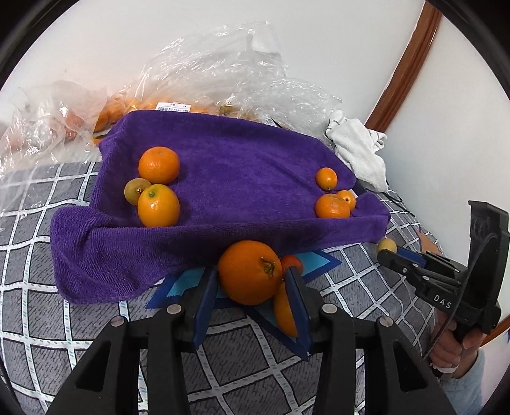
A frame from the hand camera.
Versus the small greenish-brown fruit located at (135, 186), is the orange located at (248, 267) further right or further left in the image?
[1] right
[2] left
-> 1
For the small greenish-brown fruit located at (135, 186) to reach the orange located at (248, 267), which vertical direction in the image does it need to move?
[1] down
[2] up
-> 1
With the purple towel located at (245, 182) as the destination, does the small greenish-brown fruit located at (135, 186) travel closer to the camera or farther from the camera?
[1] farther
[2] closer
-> 1
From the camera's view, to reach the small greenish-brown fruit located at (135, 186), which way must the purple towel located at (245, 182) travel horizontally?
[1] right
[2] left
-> 2
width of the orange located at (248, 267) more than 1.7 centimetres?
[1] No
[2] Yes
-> 2
